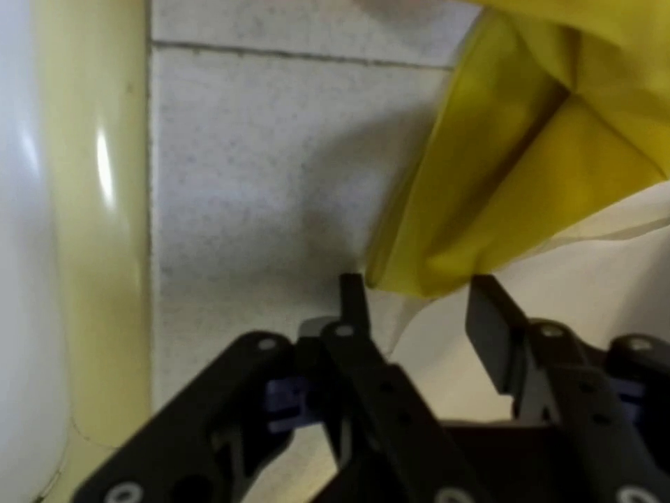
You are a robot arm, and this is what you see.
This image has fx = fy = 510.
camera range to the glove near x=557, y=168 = 167 millimetres
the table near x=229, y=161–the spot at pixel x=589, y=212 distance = 122 millimetres
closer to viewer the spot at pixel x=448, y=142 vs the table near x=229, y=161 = the table near x=229, y=161
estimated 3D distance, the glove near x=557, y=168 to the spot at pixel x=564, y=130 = 12 millimetres
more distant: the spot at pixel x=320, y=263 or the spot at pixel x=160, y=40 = the spot at pixel x=320, y=263
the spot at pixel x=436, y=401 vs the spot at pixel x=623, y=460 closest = the spot at pixel x=623, y=460
